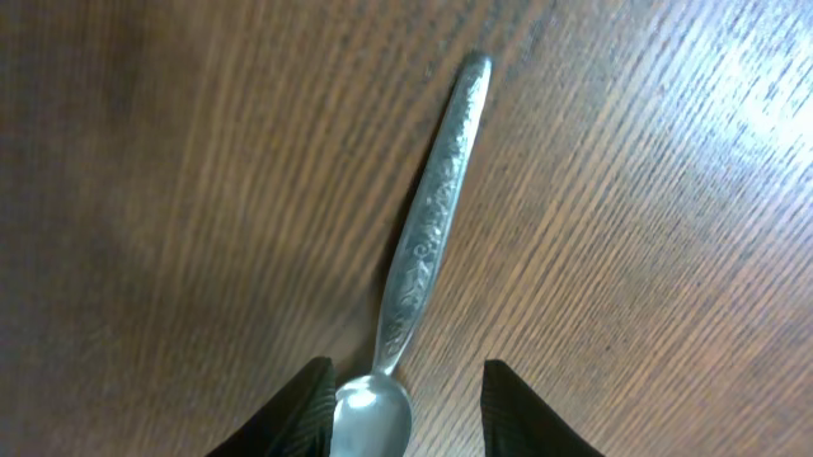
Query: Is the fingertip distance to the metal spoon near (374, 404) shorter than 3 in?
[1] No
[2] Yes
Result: 2
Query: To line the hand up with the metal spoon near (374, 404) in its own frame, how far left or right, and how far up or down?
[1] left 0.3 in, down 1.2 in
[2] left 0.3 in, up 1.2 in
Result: 1
